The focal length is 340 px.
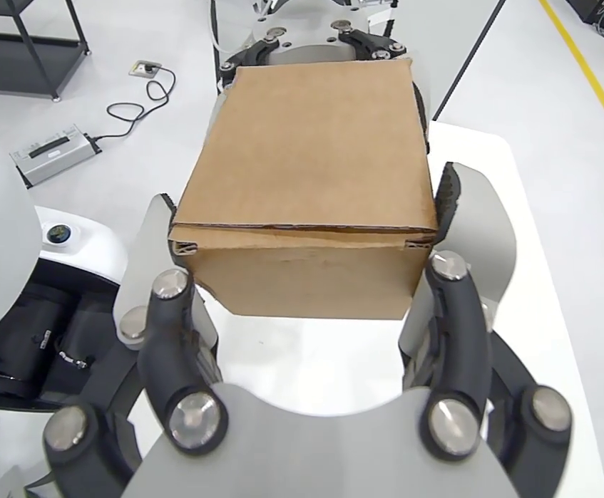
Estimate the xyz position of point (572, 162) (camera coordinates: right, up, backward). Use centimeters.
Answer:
(141.5, 43.2, -162.6)

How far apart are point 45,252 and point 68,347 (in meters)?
0.224

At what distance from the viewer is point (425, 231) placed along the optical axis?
0.092m

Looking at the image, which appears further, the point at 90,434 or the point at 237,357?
the point at 237,357

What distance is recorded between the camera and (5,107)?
129.3 cm

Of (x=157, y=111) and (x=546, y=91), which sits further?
(x=546, y=91)

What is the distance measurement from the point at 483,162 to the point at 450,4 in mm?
433

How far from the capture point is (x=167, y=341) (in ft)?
0.265

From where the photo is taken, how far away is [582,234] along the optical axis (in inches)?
56.52

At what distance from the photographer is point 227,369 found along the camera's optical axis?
0.450 m

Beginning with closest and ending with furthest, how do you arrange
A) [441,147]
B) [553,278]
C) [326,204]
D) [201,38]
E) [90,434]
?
[90,434] < [326,204] < [441,147] < [553,278] < [201,38]

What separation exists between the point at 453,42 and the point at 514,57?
5.596 feet

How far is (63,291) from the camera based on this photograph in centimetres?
88.7

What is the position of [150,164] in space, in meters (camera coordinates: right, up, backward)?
(-0.585, 0.315, -1.300)

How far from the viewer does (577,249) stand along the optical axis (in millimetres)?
1397

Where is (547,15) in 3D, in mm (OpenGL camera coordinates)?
(2046, 1931, -2383)

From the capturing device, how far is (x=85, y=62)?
4.800ft

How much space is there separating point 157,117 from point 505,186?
1.328 m

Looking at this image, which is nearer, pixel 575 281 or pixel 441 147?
pixel 441 147

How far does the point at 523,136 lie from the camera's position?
5.449 ft

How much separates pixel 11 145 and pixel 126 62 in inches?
23.62

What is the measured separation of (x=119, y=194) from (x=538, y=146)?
6.434 ft

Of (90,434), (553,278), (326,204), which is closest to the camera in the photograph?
(90,434)
